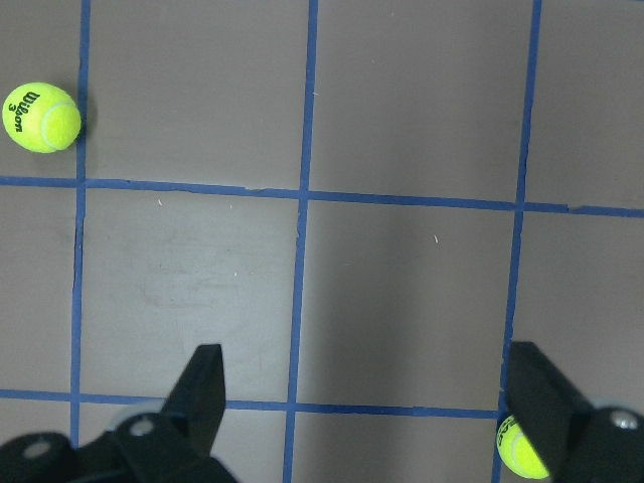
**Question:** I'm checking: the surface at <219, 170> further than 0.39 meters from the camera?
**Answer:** Yep

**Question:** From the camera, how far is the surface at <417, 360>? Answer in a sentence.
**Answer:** Its depth is about 0.529 meters.

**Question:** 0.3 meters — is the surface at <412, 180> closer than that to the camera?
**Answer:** Nope

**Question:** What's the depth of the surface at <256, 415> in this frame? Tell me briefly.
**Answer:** 0.527 meters.

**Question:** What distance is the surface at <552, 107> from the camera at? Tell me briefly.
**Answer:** Depth: 0.515 meters.

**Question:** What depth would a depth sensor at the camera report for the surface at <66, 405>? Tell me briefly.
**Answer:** Depth: 0.518 meters.

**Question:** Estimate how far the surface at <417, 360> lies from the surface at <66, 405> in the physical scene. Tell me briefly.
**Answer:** Somewhere around 0.392 meters.

